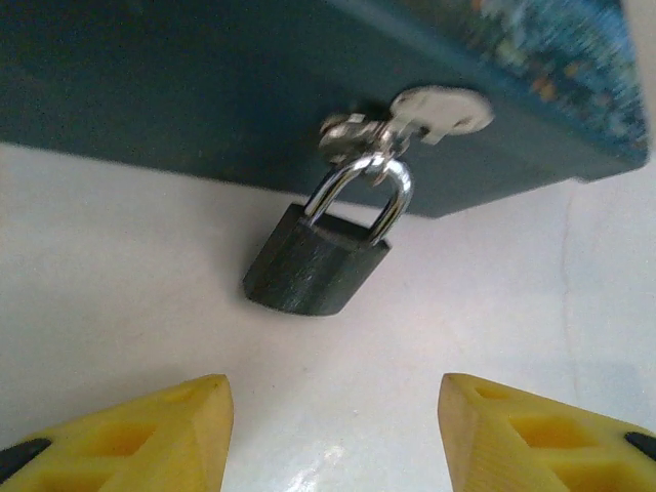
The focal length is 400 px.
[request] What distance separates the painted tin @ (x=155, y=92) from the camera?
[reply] Approx. 6.9 centimetres.
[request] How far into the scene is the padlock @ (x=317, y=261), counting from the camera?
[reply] Approx. 10.2 centimetres.
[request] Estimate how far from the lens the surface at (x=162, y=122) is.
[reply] Approx. 8.1 centimetres.
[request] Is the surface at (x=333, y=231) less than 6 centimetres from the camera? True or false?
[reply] False.
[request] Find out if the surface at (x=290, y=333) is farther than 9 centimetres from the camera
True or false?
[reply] True.
